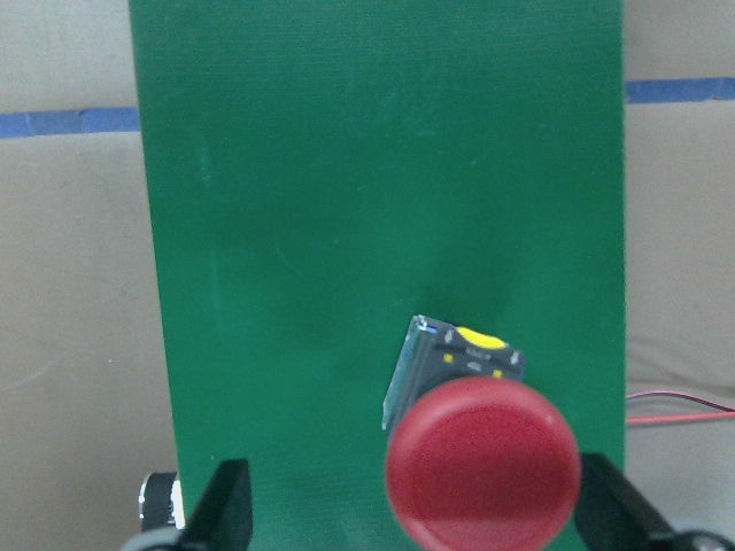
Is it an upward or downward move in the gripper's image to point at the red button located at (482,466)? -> up
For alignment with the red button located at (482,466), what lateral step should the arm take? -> 16 mm to the right
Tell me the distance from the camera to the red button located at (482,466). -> ~133 mm
